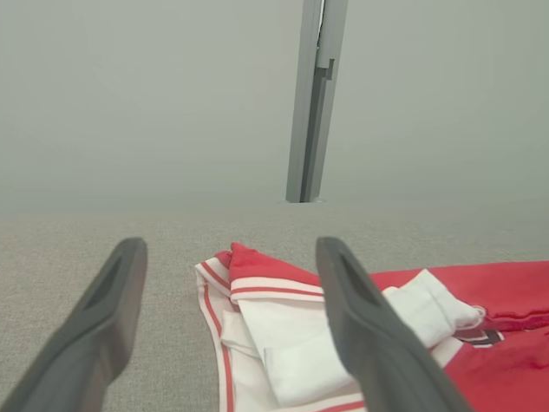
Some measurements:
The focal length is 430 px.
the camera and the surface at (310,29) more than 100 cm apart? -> no
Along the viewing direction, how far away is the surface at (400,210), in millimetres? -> That's 499 mm.
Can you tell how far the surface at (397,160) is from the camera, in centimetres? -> Looks like 84.1 cm.
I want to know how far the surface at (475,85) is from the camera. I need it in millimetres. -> The camera is 811 mm from the surface at (475,85).
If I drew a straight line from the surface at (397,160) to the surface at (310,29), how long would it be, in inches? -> Straight line: 11.8 in.
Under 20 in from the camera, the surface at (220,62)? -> no
